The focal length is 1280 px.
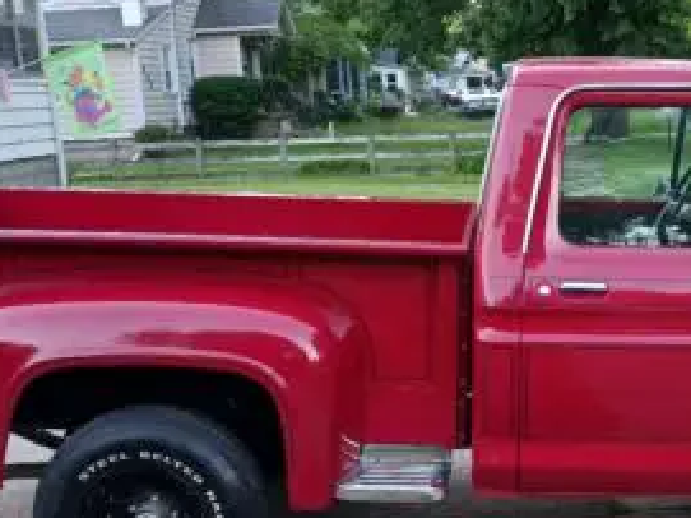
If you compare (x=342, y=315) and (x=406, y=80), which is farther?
(x=406, y=80)

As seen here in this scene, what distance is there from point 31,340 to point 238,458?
76 centimetres

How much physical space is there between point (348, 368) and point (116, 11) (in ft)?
105

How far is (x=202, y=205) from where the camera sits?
5.69m

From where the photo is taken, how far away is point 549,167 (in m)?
4.30

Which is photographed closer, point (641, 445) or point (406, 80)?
point (641, 445)

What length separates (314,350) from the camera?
418 cm

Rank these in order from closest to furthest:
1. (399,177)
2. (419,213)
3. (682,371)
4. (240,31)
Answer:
(682,371) < (419,213) < (399,177) < (240,31)

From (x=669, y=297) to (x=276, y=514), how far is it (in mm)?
2262

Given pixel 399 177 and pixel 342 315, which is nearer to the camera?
pixel 342 315

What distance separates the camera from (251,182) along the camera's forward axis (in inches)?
947

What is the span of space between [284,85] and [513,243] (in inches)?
1524

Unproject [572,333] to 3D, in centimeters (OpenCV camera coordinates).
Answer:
(75, 24, 421)

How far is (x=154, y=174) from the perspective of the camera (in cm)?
2561

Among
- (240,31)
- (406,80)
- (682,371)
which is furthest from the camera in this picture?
(406,80)

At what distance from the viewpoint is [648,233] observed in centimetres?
432

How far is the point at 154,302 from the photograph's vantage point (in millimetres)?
4307

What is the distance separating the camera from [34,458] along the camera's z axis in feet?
21.6

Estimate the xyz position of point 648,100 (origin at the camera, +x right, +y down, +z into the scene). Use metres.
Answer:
(1.03, -0.54, 4.29)

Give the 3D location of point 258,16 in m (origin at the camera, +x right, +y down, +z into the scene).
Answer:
(-2.46, -7.08, 38.96)

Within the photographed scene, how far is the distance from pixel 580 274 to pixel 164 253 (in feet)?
4.52

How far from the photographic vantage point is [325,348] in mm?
4207

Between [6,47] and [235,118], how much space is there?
16188 millimetres
